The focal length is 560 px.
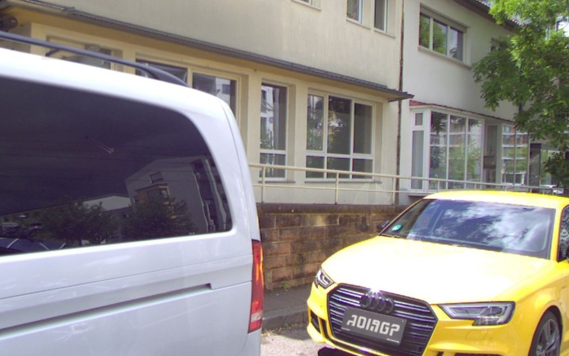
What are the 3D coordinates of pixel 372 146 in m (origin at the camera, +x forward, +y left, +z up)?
(15.42, -2.21, 0.81)

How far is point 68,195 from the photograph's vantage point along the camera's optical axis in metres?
1.67

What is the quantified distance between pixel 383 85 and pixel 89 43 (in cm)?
1254

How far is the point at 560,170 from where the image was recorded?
61.1ft

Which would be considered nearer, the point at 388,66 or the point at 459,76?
the point at 388,66

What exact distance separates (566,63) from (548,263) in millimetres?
16011

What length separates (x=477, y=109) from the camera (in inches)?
799

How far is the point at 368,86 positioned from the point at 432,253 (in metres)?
9.59

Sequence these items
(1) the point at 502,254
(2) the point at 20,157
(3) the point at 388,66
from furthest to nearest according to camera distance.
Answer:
(3) the point at 388,66
(1) the point at 502,254
(2) the point at 20,157

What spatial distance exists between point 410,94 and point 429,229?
9.19m

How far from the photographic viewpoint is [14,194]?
1.54 meters

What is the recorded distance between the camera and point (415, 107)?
16.8 m

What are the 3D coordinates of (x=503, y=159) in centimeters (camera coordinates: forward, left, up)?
(2107, -736, 62)

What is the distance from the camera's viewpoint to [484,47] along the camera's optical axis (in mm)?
20696

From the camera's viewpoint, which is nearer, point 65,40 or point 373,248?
point 65,40

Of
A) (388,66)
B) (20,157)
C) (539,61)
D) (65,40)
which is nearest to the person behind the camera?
(20,157)

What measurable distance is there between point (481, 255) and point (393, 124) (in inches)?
443

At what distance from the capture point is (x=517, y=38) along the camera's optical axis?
1928cm

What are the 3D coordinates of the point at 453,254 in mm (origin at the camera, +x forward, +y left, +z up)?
(4629, -1266, -569)

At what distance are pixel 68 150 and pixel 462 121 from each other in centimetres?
1880

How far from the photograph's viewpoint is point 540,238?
600 cm

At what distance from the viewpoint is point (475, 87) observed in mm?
20195
